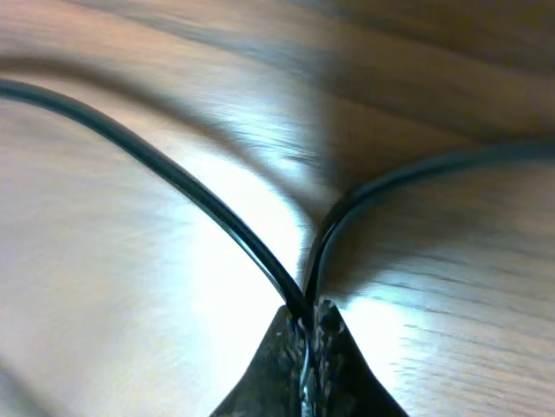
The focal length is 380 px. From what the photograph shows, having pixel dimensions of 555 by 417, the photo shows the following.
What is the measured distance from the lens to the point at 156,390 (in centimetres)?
14.2

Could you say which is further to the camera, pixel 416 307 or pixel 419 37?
pixel 416 307

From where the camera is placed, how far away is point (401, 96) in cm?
7.2

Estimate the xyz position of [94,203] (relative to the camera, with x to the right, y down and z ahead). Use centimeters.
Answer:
(-5.0, -0.1, 10.5)

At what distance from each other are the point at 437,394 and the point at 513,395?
0.065 ft

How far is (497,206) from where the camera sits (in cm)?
7.6

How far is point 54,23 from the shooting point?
84 millimetres

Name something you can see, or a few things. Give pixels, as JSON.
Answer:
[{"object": "black cable", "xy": [198, 184]}]

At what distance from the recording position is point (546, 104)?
0.215 ft

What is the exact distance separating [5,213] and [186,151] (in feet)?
0.22

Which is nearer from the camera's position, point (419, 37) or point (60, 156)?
point (419, 37)

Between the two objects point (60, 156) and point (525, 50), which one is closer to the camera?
point (525, 50)

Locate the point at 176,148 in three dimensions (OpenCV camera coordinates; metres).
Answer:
(-0.024, -0.014, 0.090)

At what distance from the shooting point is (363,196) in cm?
8.3

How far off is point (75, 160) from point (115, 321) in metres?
0.06

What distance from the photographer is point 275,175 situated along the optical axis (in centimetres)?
8.7

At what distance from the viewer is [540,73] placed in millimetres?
63

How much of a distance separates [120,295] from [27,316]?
4.7 cm
